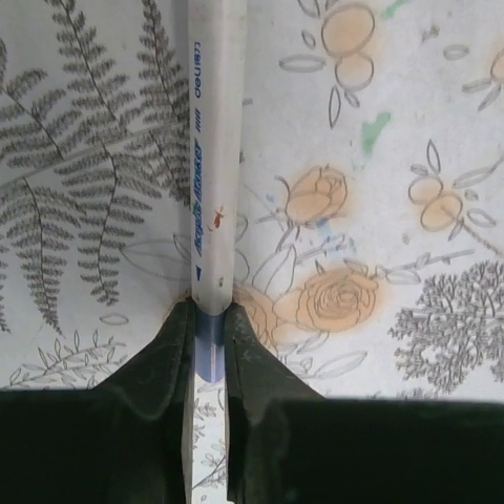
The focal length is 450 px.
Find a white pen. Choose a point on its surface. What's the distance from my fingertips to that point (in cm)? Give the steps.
Where the fingertips would meet: at (209, 313), depth ≈ 14.9 cm
White pen: at (212, 51), depth ≈ 10.4 cm
Forward = object depth − fingertip depth = 10.4 − 14.9 = -4.5 cm
Right of the fingertips ≈ 0.1 cm
Down from the fingertips ≈ -6.6 cm
Straight-line distance = √(forward² + right² + down²) = √((-4.5)² + 0.1² + (-6.6)²) = 8.0 cm
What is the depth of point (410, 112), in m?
0.119
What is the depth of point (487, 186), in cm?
13.1
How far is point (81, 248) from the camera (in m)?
0.138
